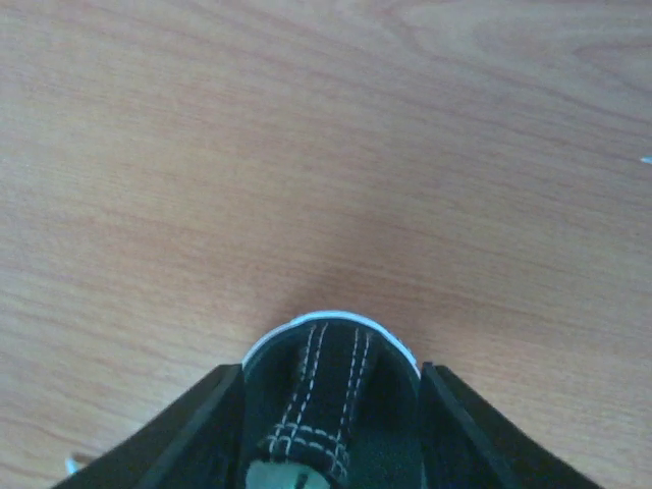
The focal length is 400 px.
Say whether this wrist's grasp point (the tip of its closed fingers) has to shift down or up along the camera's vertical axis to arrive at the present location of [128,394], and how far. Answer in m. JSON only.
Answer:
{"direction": "down", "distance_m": 0.021}

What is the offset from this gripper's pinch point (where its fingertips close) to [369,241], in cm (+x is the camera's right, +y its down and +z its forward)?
(1.4, -3.4, 4.4)

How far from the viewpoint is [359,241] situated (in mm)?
140

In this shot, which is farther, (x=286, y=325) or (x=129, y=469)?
(x=286, y=325)

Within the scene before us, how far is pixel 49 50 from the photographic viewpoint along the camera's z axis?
5.85 inches

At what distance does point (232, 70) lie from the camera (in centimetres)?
14.4

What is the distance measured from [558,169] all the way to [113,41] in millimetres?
167

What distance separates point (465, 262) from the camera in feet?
0.450

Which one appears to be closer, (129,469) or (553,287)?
(129,469)

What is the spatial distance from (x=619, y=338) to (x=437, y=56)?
0.378 ft

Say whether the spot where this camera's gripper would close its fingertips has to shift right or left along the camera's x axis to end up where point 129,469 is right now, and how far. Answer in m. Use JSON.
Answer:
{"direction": "left", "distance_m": 0.028}

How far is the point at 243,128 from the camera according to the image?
143 millimetres

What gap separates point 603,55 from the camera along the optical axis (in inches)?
5.35

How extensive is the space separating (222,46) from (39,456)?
164 millimetres

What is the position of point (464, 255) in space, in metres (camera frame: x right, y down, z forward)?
(0.047, 0.004, 0.137)

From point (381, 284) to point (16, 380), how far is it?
0.139 meters

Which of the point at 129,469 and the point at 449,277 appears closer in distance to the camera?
the point at 129,469

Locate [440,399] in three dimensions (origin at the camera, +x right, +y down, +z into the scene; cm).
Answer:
(2.4, 3.2, 8.2)

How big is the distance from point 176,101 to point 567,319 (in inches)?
6.21

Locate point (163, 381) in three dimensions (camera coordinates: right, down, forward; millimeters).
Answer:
(-59, 49, 142)

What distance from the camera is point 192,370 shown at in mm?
142

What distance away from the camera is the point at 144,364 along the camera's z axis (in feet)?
0.470

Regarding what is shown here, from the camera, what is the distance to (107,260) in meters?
0.145

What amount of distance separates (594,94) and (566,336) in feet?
0.275

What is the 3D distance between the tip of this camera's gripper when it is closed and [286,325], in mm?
46
